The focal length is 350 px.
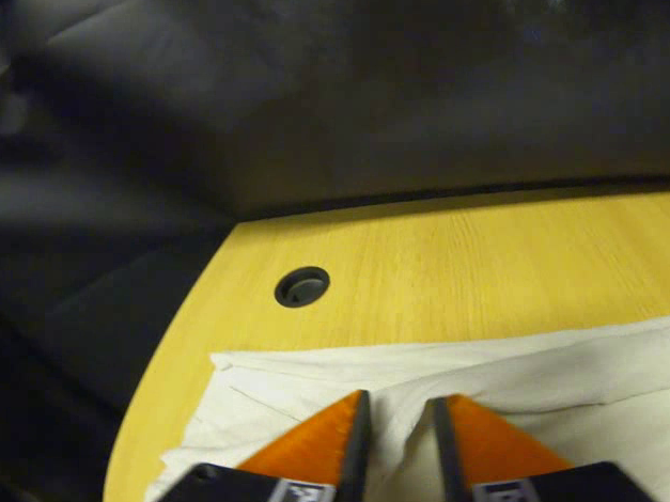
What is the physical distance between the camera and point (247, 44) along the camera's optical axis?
0.717 feet

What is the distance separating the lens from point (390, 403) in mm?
136

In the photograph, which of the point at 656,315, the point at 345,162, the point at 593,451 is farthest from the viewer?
the point at 345,162

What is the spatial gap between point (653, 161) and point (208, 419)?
0.45 m

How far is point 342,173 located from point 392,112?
84 millimetres

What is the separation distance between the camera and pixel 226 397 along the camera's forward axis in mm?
194

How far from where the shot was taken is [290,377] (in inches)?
7.37

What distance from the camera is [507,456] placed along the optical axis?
0.07 metres

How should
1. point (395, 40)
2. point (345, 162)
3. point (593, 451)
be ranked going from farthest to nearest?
point (345, 162) → point (395, 40) → point (593, 451)

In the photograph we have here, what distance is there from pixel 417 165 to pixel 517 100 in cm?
11.0

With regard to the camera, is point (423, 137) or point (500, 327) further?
point (423, 137)

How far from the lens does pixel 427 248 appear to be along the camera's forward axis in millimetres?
277

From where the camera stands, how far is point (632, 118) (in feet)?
0.62

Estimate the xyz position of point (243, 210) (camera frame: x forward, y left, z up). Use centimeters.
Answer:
(36.9, 10.3, 5.0)

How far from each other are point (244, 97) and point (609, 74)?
11.91 inches

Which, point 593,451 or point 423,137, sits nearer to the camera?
point 593,451

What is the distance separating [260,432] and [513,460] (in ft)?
0.46

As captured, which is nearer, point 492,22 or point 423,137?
point 492,22

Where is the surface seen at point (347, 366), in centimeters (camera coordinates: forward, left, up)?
(18.3, -0.5, -7.4)

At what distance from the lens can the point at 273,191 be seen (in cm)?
34.3

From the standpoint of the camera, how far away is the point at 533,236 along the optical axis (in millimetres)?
250

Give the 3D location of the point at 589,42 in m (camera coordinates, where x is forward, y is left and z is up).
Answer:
(0.154, -0.176, 0.182)

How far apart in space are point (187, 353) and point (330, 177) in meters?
0.22
